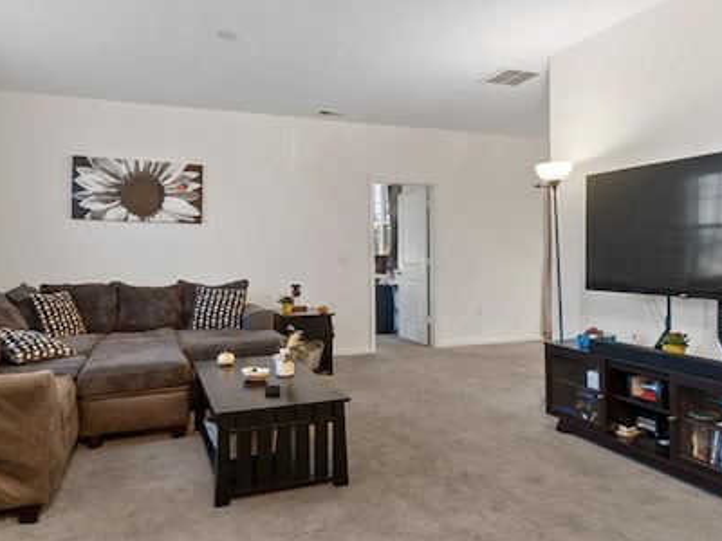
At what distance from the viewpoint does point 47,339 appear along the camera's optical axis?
10.4 feet

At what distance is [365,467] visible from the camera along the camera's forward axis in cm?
267

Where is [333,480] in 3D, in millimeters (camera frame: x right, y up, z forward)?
(-141, -1025, 2474)

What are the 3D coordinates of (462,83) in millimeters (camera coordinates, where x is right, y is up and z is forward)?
(873, 1617, 4414)

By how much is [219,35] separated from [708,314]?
11.2 ft

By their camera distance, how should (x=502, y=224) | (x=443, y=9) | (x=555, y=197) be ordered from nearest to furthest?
(x=443, y=9) < (x=555, y=197) < (x=502, y=224)

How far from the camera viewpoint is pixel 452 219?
20.3 feet

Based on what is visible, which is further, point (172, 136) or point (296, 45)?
point (172, 136)

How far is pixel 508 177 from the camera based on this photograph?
647cm

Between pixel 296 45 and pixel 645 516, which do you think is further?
pixel 296 45

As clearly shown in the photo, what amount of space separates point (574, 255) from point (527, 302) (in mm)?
2900

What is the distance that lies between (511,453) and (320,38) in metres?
2.90

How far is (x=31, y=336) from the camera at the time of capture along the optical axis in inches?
123

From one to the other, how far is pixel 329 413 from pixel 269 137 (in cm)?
364

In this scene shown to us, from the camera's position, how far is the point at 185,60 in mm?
3743

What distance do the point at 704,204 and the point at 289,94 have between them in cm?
334

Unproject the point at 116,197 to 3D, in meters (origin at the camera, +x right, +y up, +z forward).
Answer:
(-2.34, 0.70, 4.72)

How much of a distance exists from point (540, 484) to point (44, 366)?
2.86 metres

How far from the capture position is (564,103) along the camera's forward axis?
3814mm

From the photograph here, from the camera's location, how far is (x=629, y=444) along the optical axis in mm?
2858

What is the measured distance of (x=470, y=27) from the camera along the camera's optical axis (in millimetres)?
3327

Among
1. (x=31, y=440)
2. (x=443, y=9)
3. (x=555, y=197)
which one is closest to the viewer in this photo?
(x=31, y=440)

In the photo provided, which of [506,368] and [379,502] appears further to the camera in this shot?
[506,368]
